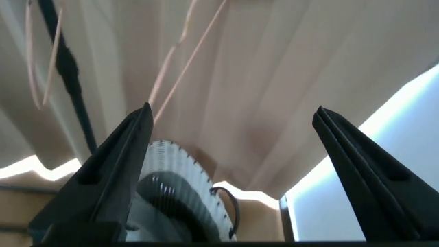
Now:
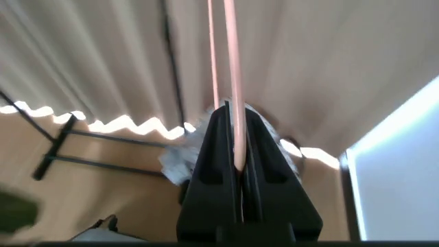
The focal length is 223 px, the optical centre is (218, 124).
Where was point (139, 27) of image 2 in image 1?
[45, 55]
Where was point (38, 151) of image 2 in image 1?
out of view
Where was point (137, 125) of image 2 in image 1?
[50, 168]
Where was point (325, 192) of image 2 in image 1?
[267, 236]
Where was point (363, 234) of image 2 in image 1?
out of view
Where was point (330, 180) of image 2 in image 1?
[272, 221]
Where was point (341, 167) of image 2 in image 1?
[282, 209]
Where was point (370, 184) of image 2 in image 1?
[309, 227]
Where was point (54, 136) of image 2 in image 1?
out of view
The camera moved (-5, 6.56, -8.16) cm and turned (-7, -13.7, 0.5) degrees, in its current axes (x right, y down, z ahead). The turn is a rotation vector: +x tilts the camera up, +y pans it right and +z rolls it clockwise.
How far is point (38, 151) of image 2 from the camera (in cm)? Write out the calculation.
Match in image 1: out of view, so can't triangulate
Estimated depth ≈ 111.4 cm
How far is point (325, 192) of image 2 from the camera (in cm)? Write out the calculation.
Match in image 1: (267, 236)
Lens distortion: small
With the camera's turn undone = (267, 236) rotated by (7, 13.7, -0.5) degrees = (324, 211)
Shift in y = 211 - 192 = 19 px
Pixels from centre = 211 - 124 = 87 px
Depth = (focal length * move down - pixels from centre * move ahead) / shift = (223 * 6.56 - 87 * (-8.16)) / 19 = (1462.88 - (-709.92)) / 19 = 2172.8 / 19 = 114.4 cm
